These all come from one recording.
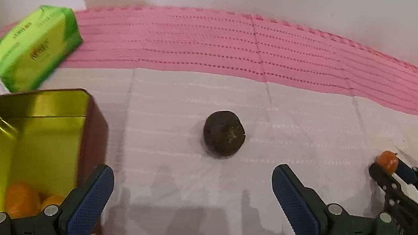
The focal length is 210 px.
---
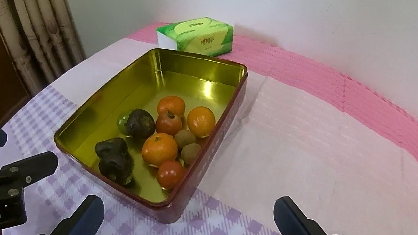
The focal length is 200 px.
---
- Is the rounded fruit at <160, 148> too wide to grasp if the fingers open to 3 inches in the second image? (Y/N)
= N
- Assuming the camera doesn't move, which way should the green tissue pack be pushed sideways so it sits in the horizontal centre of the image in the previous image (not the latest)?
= right
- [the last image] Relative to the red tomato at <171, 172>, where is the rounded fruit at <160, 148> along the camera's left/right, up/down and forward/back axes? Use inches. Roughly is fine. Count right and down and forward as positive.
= (0, -1, 1)
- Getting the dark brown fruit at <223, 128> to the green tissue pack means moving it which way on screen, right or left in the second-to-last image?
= left
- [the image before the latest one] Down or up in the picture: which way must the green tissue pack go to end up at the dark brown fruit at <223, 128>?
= down
